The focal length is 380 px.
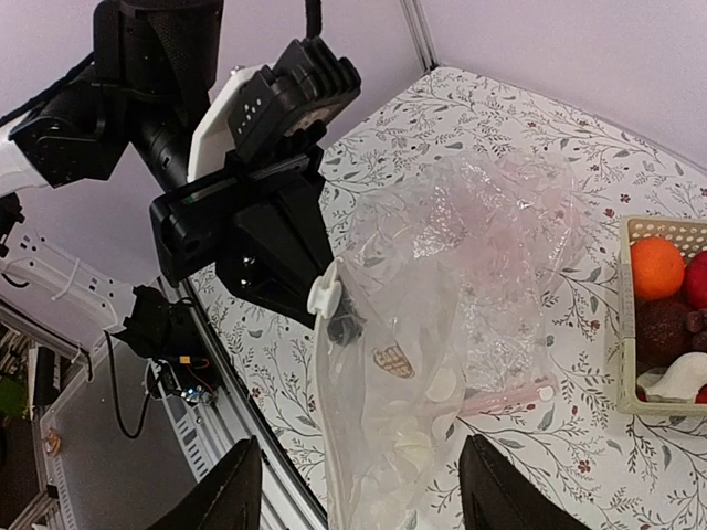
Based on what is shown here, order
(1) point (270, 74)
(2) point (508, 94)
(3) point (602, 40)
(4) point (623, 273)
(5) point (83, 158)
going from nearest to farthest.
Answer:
(1) point (270, 74), (5) point (83, 158), (4) point (623, 273), (3) point (602, 40), (2) point (508, 94)

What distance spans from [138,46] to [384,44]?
70.2 centimetres

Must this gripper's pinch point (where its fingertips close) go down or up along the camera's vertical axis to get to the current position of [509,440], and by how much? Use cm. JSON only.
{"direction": "down", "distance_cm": 13.3}

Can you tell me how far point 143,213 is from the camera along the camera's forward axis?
2.045 feet

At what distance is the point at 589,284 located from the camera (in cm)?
39.7

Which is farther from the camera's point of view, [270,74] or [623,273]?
[623,273]

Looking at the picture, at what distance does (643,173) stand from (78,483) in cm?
109.8

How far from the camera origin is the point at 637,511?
24.5cm

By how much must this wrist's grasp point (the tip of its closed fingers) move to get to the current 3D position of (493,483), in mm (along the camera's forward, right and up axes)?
(-26, 28, 5)

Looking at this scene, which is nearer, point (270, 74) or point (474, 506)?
point (474, 506)

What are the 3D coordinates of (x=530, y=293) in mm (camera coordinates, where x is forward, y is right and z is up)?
(419, 211, -36)

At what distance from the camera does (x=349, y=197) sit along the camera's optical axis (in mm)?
621

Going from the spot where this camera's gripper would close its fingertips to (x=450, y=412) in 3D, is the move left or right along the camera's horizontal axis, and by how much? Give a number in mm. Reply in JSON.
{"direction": "right", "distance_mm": 99}

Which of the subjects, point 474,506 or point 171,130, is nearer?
point 474,506

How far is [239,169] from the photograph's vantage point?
174 mm

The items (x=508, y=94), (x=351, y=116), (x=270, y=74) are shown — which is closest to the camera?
(x=270, y=74)

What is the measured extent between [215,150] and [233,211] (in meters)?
0.030

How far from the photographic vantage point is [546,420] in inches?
13.35

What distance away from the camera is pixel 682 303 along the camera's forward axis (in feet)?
0.944

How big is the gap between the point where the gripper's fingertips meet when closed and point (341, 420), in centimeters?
6.7

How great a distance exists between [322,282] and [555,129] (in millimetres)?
570

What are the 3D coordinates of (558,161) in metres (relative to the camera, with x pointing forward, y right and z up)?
(0.507, 0.312, 0.156)

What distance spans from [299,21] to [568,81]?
0.500 metres

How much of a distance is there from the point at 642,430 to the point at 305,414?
39.4 centimetres

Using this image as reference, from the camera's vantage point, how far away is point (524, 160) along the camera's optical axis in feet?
1.727

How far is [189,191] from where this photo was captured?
16.0cm

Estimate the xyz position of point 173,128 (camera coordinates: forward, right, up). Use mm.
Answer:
(193, -106, 78)
